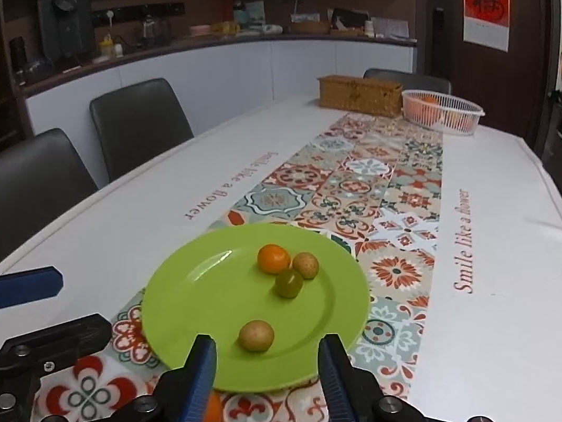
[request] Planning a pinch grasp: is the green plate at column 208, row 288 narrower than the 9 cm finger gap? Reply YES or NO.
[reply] NO.
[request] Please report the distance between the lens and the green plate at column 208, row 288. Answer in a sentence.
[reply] Looking through the camera, the green plate at column 208, row 288 is about 0.329 m away.
